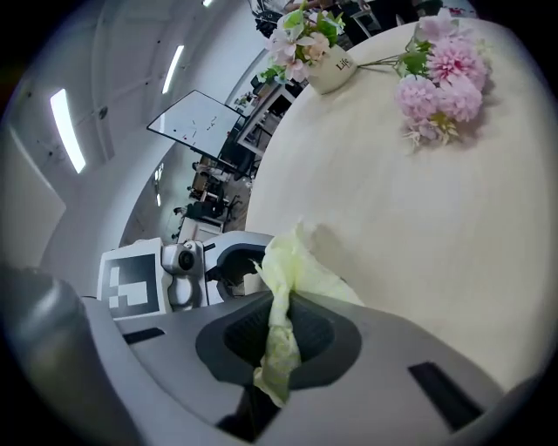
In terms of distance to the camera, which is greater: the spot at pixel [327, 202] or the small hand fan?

Not in frame.

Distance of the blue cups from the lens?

Not in this picture.

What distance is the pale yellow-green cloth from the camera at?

Roughly 0.1 meters.

